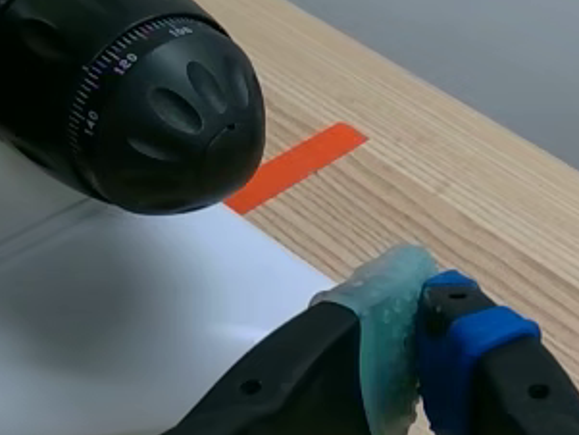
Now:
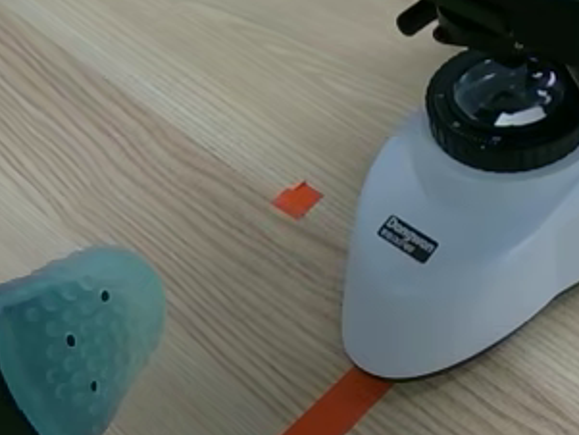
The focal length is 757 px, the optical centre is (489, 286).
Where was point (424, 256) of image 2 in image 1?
out of view
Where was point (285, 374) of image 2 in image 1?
out of view
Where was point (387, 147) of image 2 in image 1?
out of view
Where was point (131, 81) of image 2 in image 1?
out of view
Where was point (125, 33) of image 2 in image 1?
out of view
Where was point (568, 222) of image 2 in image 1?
out of view
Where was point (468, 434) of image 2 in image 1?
out of view
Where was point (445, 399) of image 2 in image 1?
out of view
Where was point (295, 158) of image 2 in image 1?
out of view
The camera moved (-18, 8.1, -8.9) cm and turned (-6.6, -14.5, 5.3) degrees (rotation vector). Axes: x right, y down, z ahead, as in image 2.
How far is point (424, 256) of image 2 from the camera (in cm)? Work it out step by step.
Match in image 1: out of view, so can't triangulate
Depth ≈ 28.0 cm
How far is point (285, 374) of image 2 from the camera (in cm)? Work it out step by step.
Match in image 1: out of view, so can't triangulate
Depth ≈ 31.7 cm
